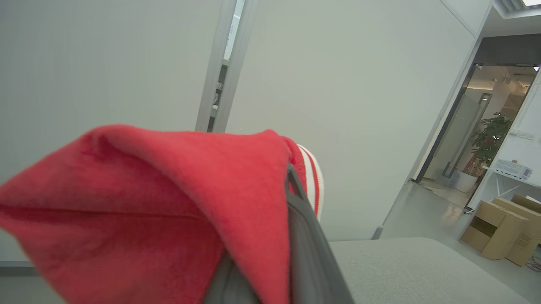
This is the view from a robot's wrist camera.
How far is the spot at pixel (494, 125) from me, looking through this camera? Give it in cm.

around 335.0 cm

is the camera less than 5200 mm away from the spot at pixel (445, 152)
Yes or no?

yes

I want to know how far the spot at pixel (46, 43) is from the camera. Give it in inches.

around 16.6 in

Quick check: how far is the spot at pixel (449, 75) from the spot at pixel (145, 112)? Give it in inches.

around 47.0 in

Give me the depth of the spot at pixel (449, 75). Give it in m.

around 0.886 m

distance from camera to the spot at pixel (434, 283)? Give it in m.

around 0.531 m

